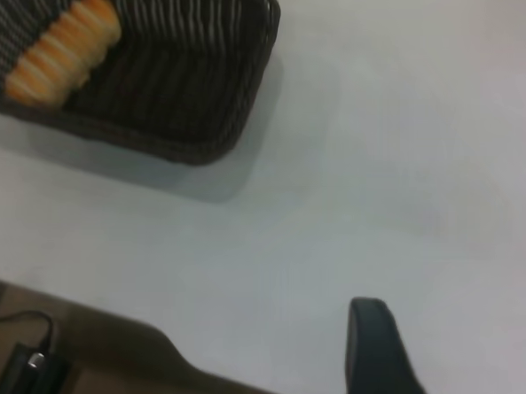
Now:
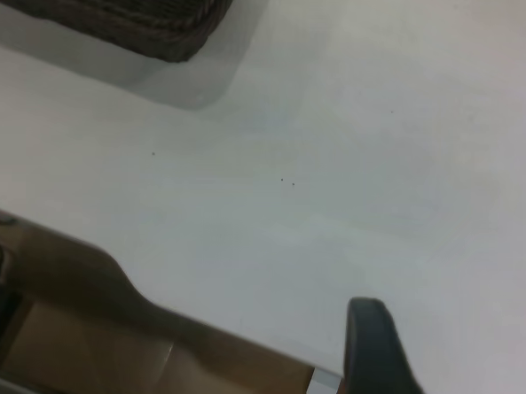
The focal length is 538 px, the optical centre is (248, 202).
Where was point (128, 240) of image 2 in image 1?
[174, 318]
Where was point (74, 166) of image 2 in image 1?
[127, 259]
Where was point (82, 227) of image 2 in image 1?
[136, 310]
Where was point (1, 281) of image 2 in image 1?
[51, 351]
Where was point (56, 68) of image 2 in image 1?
[106, 179]
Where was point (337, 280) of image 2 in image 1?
hidden
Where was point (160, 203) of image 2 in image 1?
[199, 285]
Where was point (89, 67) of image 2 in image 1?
[133, 176]
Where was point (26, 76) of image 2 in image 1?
[83, 188]
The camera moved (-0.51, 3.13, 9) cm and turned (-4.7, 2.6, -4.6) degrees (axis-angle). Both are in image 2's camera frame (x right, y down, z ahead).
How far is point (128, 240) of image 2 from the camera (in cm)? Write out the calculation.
Match in image 1: (174, 318)
Lens distortion: small
Without the rotation = (174, 318) rotated by (4.7, -2.6, 4.6) degrees = (143, 266)
Shift in y = 266 - 240 = 26 px
Pixels from centre = 266 - 202 = 64 px
Depth = (focal length · move down - pixels from centre · move ahead) / shift = (538 · 3.13 - 64 · 9) / 26 = (1683.94 - 576) / 26 = 1107.94 / 26 = 42.6 cm
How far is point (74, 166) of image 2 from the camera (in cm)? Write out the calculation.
Match in image 1: (127, 259)
Lens distortion: small
Without the rotation = (127, 259) rotated by (4.7, -2.6, 4.6) degrees = (99, 204)
Shift in y = 204 - 166 = 38 px
Pixels from centre = 204 - 202 = 2 px
Depth = (focal length · move down - pixels from centre · move ahead) / shift = (538 · 3.13 - 2 · 9) / 38 = (1683.94 - 18) / 38 = 1665.94 / 38 = 43.8 cm
